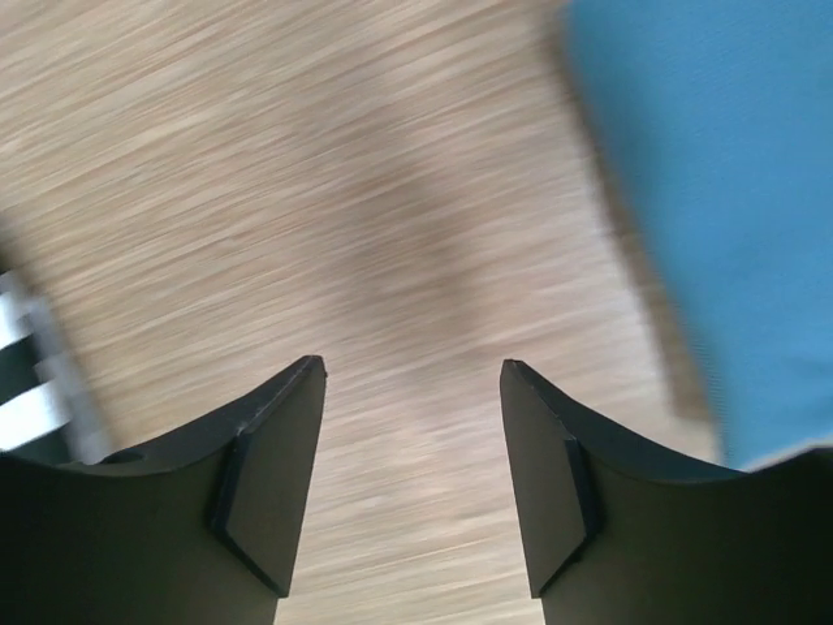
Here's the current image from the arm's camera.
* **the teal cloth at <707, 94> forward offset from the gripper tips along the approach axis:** 2 inches
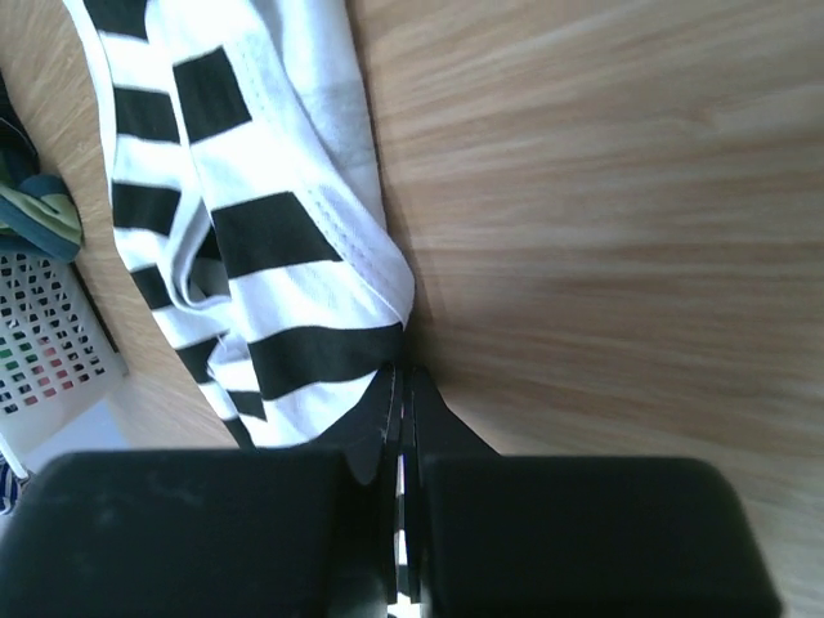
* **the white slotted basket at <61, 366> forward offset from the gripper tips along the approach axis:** 6 inches
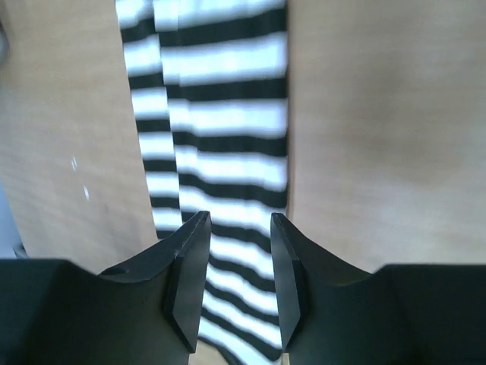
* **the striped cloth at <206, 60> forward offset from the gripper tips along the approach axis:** 5 inches
